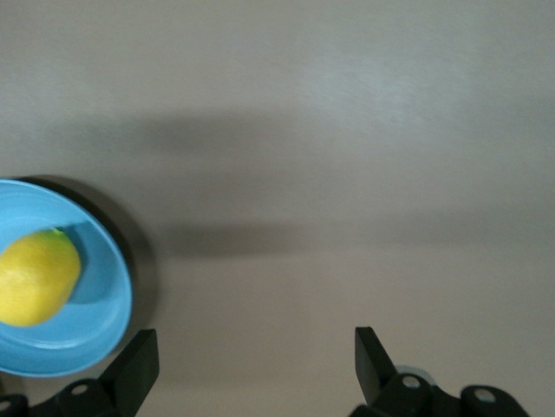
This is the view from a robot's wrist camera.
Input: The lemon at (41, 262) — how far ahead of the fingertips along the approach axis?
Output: Around 10.6 centimeters
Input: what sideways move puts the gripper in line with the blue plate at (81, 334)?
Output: Left by 18.6 centimeters
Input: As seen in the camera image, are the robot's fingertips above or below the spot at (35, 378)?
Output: Above
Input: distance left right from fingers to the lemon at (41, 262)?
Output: Left by 17.9 centimeters
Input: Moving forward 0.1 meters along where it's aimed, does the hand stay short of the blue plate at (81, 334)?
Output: Yes
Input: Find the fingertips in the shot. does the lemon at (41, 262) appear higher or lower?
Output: Higher
